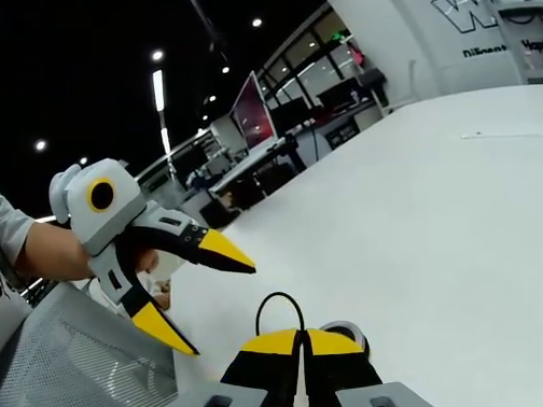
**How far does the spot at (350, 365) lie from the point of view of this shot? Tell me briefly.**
Depth: 61 millimetres.

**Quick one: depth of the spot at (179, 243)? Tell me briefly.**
Maybe 176 millimetres.

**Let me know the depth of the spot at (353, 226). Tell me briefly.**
It's about 268 millimetres away.

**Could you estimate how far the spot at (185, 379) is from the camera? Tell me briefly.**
I'd say 176 millimetres.

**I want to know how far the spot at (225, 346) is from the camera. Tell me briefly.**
The depth is 199 millimetres.

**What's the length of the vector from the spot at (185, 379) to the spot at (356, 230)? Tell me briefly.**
approx 262 millimetres

